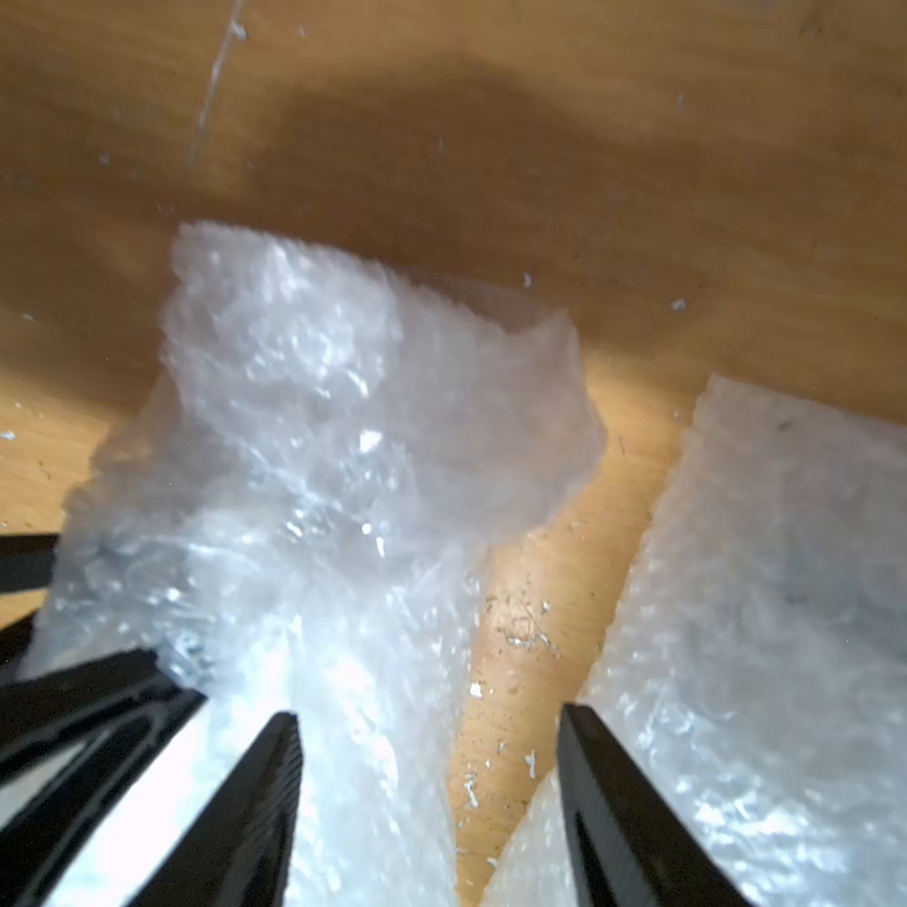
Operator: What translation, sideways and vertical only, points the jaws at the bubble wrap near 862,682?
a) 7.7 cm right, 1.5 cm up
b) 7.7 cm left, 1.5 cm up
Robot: a
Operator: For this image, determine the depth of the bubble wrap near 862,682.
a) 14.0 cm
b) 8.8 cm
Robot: b
